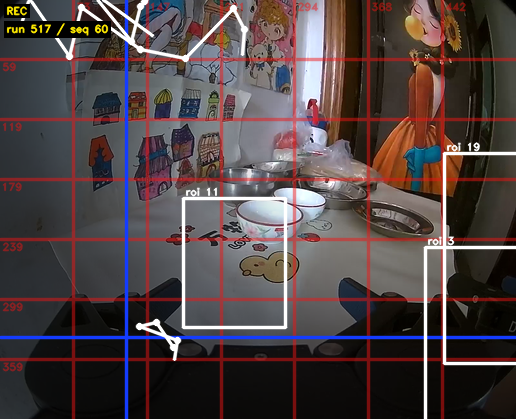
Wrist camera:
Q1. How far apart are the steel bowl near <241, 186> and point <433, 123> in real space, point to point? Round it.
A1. About 108 centimeters, straight-line.

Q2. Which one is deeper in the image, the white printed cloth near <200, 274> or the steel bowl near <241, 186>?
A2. The steel bowl is the farther one.

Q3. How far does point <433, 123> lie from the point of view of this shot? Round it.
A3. Close to 87 centimeters.

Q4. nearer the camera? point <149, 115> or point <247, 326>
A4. point <247, 326>

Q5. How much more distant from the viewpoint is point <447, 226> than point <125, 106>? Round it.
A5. Just about 9 centimeters.

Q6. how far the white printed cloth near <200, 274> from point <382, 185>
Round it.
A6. About 61 centimeters, straight-line.

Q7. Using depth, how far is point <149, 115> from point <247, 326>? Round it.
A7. Around 35 centimeters.

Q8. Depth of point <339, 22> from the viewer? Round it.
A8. About 57 centimeters.

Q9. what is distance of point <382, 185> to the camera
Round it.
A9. Its depth is about 65 centimeters.

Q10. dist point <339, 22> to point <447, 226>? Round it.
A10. The distance is about 72 centimeters.

